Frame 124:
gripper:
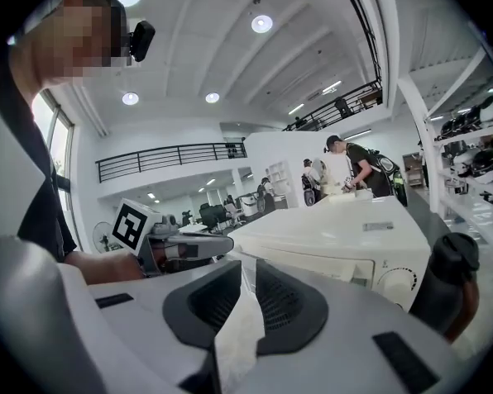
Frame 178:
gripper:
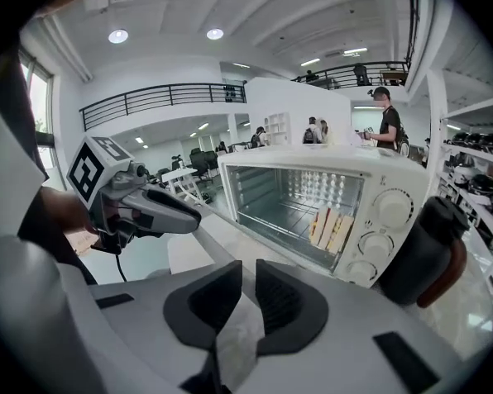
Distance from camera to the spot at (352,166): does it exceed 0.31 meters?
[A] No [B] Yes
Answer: [A]
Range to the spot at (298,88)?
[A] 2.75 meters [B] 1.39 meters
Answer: [A]
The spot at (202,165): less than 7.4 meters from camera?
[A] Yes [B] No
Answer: [A]
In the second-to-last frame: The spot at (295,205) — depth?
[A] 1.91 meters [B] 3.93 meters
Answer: [B]
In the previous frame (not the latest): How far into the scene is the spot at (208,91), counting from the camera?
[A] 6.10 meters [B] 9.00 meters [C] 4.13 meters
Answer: [C]
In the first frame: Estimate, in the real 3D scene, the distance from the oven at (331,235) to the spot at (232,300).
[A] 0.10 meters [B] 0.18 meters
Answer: [B]
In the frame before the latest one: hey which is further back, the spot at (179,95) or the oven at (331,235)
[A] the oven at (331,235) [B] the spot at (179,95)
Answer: [B]
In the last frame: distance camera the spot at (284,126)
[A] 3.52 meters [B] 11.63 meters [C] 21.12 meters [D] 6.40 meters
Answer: [A]
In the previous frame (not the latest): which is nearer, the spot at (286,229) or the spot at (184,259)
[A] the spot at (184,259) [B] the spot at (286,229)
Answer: [A]
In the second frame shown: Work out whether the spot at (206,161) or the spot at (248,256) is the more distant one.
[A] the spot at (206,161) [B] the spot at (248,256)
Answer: [A]
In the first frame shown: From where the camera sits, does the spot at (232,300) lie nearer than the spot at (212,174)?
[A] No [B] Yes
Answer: [B]
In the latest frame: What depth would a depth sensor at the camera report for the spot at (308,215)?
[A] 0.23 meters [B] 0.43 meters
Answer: [B]
